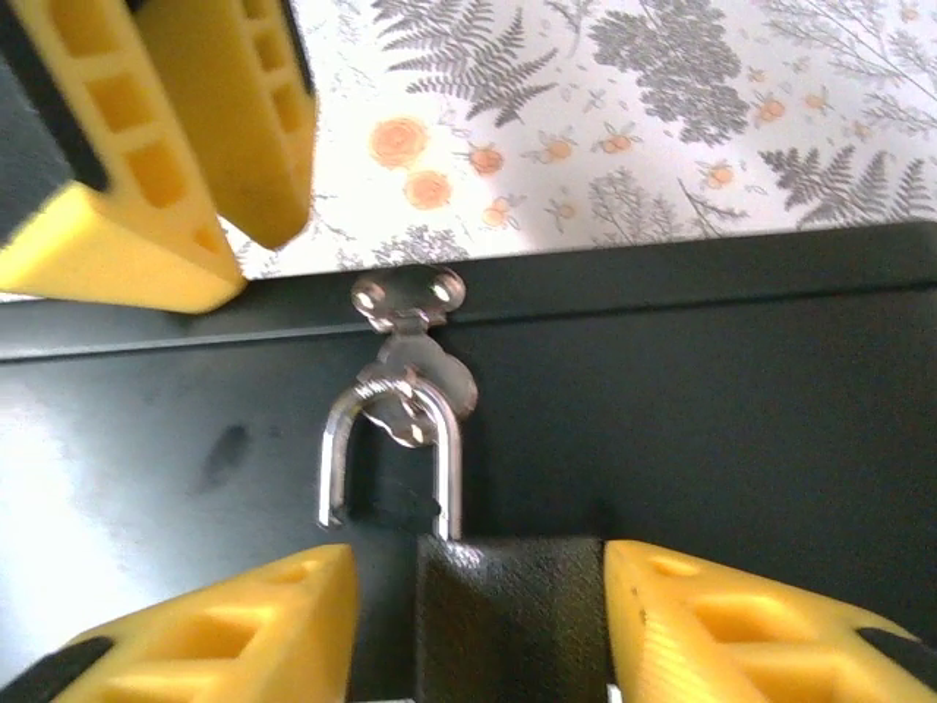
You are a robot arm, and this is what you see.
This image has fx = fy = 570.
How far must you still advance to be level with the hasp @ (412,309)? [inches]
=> About 1.6 in, forward only.
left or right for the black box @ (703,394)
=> Right, that's it.
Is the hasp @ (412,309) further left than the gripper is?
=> Yes
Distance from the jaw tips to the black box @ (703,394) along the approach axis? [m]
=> 0.027 m ahead.
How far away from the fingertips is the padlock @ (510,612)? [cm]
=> Something like 0.8 cm.
